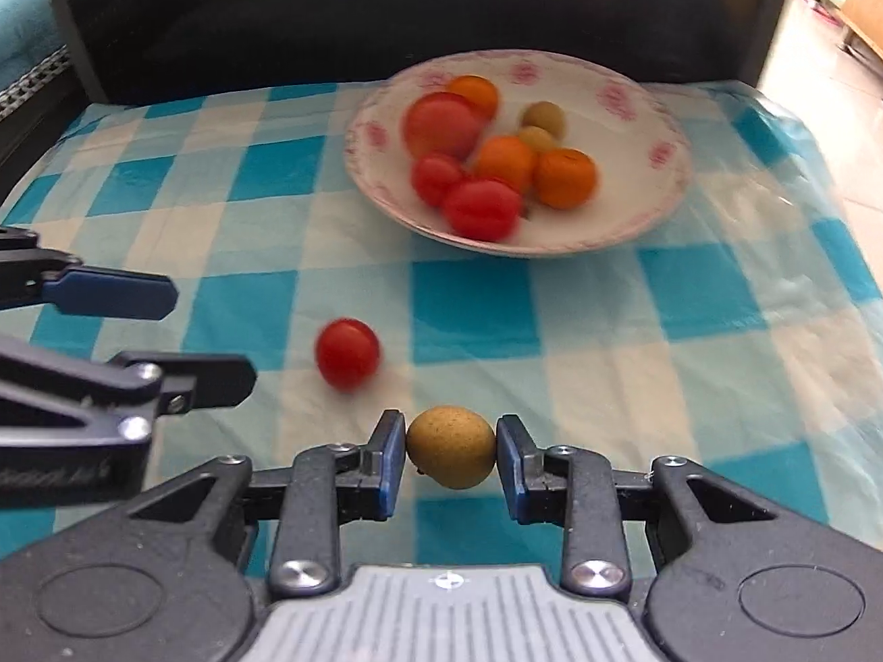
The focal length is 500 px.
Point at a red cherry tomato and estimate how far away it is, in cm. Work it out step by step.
Pixel: (346, 353)
Opposite edges: (321, 328), (372, 379)
Span in pixels = √((372 - 321)² + (379 - 328)²) = 72 px
Actual span ≈ 2.7 cm
Distance = focal length × actual span / span in pixels = 500 × 2.7 / 72 = 18.8 cm
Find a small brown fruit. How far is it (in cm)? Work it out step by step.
Pixel: (452, 447)
Opposite edges: (450, 405), (450, 488)
Span in pixels = 488 - 405 = 83 px
Actual span ≈ 2.3 cm
Distance = focal length × actual span / span in pixels = 500 × 2.3 / 83 = 13.9 cm
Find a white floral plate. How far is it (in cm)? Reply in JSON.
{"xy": [659, 176], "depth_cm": 22.6}
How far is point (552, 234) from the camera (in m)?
0.220
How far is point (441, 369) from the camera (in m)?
0.197
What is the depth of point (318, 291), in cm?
22.1
